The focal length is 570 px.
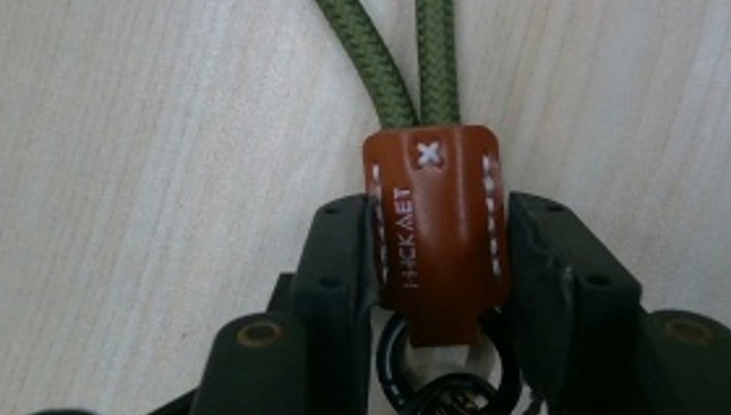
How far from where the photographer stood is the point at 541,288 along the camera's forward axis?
0.250 feet

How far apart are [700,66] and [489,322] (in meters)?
0.065

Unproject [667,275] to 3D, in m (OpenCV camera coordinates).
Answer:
(0.058, 0.013, 0.106)

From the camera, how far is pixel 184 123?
0.363 ft

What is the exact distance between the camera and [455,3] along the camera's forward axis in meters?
0.107

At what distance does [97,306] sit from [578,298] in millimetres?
91

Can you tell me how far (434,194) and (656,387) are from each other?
0.127ft

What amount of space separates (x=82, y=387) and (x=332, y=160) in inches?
2.64

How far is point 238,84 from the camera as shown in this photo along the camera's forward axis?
0.110m

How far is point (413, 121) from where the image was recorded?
10.0 centimetres

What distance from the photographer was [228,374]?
62mm

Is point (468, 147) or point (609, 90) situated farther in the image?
point (609, 90)

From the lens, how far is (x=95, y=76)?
0.112 meters

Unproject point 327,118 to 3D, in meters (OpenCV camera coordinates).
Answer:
(-0.007, -0.017, 0.109)

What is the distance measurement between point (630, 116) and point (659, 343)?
0.056 m

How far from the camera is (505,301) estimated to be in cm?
8.8

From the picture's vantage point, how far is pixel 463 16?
0.107m

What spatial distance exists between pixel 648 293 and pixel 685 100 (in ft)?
0.124

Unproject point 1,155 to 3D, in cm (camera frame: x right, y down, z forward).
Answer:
(-7.1, -1.0, 11.4)

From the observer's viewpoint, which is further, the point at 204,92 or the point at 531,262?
the point at 204,92
